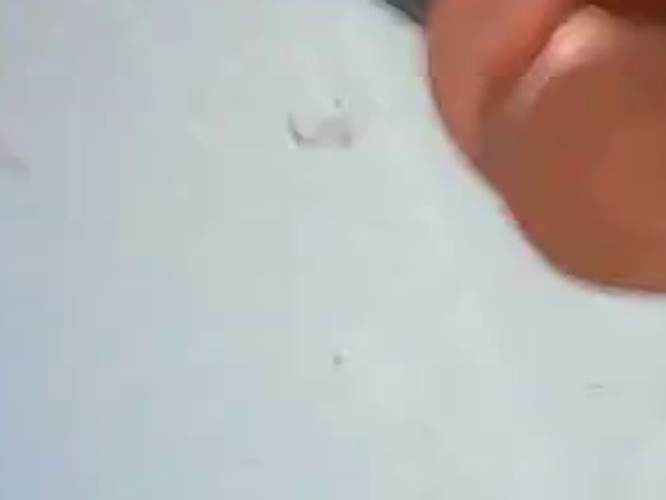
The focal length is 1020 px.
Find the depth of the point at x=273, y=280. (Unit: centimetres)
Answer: 28.1cm.
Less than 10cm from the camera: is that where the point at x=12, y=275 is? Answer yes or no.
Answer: No.
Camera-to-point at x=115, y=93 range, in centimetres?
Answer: 27.8cm.
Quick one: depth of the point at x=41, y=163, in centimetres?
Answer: 27.1cm.
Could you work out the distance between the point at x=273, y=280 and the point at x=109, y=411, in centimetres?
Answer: 5.5cm.
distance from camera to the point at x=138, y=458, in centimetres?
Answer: 26.6cm.
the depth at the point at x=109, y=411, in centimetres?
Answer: 26.7cm.
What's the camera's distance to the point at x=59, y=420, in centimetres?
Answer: 26.4cm.
